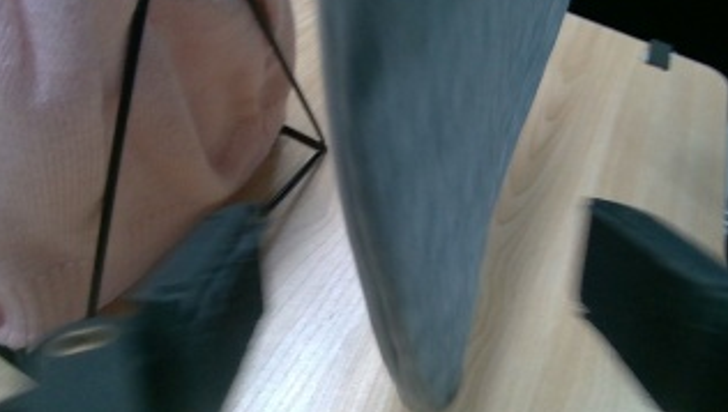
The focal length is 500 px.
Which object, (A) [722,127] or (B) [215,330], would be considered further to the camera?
(A) [722,127]

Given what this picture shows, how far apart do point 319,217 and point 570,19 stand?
350 millimetres

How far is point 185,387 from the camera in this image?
0.228 feet

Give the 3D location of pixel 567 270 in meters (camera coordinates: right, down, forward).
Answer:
(0.118, 0.037, 0.288)

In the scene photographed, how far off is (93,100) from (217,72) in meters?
0.07

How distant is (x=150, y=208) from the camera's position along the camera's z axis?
0.20 meters

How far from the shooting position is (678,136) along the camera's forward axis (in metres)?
0.39

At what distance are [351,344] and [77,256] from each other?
125 millimetres

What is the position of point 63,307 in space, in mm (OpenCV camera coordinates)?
(-118, 40, 196)

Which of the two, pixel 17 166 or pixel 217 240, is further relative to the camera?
pixel 17 166

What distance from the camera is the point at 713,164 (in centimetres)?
36.9

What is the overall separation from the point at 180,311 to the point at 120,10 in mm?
96

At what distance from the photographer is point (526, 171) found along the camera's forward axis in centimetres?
33.6

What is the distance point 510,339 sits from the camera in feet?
0.84

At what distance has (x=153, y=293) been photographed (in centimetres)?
7.1

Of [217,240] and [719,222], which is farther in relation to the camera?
[719,222]

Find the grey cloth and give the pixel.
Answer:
(434, 159)

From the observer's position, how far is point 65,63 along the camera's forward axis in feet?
0.40
